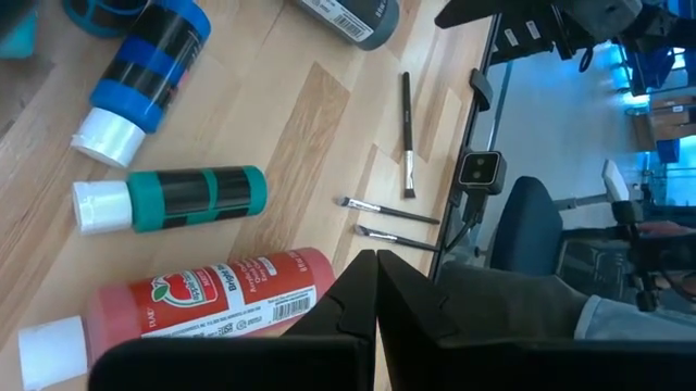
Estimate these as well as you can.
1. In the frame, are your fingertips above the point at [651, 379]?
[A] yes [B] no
A
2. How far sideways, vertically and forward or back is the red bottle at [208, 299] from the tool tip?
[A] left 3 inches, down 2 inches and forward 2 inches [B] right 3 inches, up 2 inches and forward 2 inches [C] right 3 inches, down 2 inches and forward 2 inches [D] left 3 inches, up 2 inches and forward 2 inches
A
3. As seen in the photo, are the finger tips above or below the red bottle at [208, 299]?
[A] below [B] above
B
